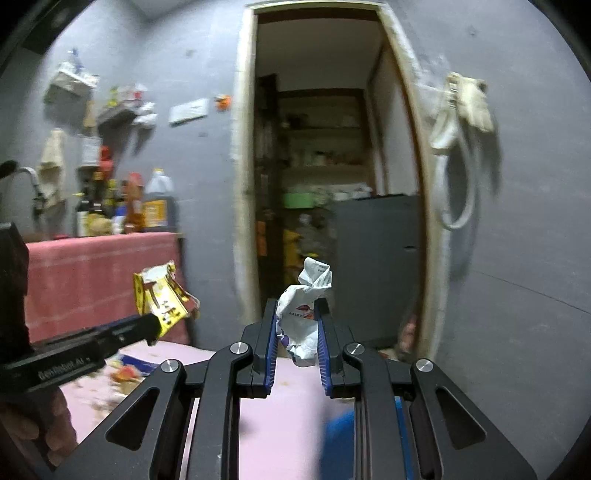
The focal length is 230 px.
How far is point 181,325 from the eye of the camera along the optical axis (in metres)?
0.69

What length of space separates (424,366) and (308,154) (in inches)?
83.67

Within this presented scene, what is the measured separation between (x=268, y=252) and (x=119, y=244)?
1.20m

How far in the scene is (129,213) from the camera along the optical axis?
64.6cm

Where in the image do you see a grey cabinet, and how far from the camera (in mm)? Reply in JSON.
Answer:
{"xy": [377, 266], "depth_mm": 1097}

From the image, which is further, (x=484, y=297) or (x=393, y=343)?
(x=393, y=343)

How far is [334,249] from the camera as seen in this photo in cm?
114.9

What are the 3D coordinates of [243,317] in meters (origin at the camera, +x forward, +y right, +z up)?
(0.797, -0.182, -0.263)

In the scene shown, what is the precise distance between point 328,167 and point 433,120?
138.5 cm

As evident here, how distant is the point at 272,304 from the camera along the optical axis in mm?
118

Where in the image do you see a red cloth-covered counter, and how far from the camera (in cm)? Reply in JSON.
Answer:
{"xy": [100, 273], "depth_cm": 38.0}

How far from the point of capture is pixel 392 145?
1474 millimetres

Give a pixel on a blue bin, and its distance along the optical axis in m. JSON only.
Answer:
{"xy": [340, 432], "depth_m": 0.282}

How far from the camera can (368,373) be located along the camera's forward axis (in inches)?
2.55

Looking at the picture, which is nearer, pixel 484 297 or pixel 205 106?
pixel 484 297

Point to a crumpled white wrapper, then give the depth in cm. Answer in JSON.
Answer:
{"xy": [303, 314], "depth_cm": 12.0}

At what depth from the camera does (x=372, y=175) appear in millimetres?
1857

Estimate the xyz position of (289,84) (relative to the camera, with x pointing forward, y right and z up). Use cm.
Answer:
(178.6, -4.0, 156.0)

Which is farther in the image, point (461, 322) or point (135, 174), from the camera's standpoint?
point (135, 174)

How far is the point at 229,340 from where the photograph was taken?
805 mm

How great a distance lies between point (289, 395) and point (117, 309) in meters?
0.47
